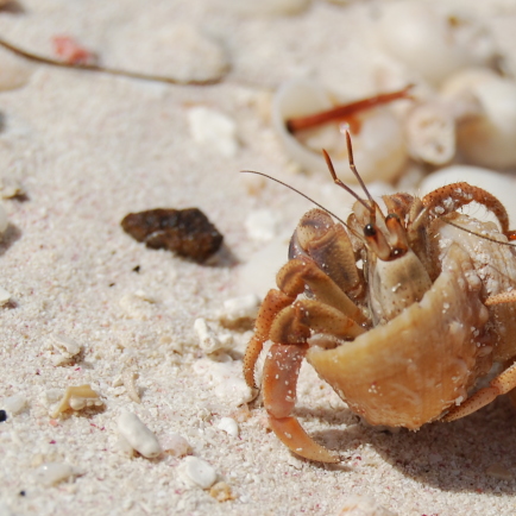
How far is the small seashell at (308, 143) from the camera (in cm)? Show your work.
Edges: (271, 112), (408, 156)
Physical size: about 3.3 cm
Size in the image = sqrt((408 - 271)^2 + (156 - 112)^2) = 144 px
Focal length: about 2170 px
Distance = focal length * physical size / size in the image = 2170 * 3.3 / 144 = 49.7 cm
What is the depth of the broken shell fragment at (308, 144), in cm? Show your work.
Edges: (271, 113), (408, 156)
Physical size: about 3.3 cm
Size in the image = sqrt((408 - 271)^2 + (156 - 113)^2) = 144 px
Distance = focal length * physical size / size in the image = 2170 * 3.3 / 144 = 49.7 cm
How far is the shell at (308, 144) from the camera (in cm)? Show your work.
Edges: (271, 113), (408, 156)
Physical size: about 3.3 cm
Size in the image = sqrt((408 - 271)^2 + (156 - 113)^2) = 144 px
Distance = focal length * physical size / size in the image = 2170 * 3.3 / 144 = 49.7 cm
